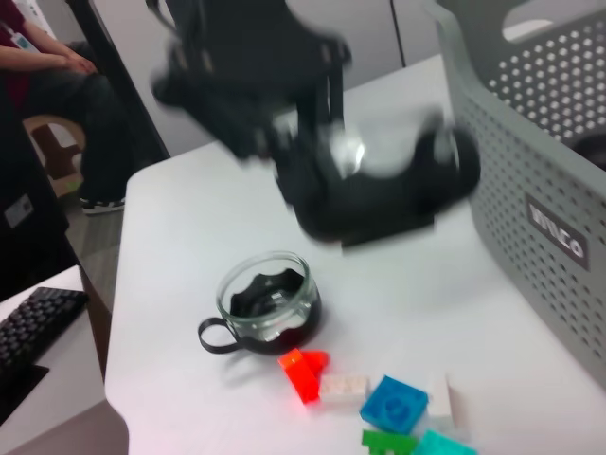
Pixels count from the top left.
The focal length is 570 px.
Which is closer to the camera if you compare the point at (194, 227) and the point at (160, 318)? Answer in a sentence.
Looking at the point at (194, 227) and the point at (160, 318), the camera sits closer to the point at (160, 318).
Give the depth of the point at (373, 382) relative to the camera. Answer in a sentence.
In this image, the depth of the point at (373, 382) is roughly 38.7 cm.
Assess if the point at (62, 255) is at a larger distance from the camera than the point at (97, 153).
nope
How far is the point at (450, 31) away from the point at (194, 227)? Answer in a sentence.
The straight-line distance between the point at (450, 31) and the point at (194, 227) is 36.4 cm.
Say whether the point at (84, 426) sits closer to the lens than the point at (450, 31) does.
nope
